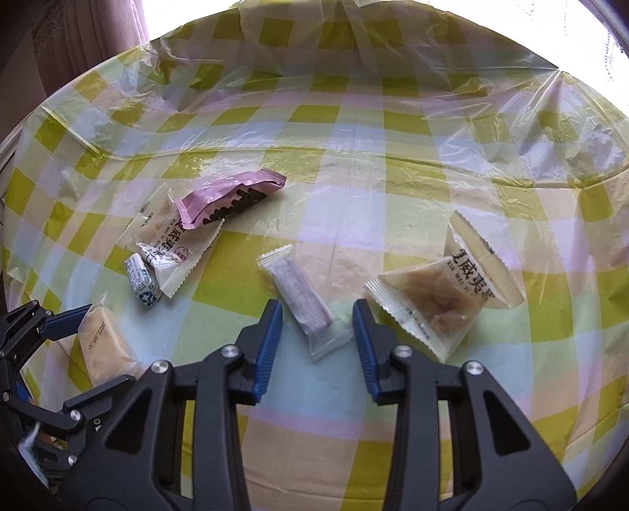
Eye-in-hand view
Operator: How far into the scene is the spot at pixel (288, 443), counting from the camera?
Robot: Close to 3.5 in.
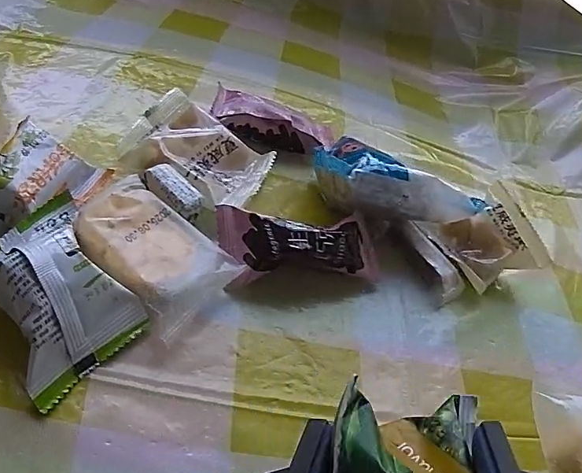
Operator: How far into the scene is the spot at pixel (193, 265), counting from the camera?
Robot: Close to 7.8 in.
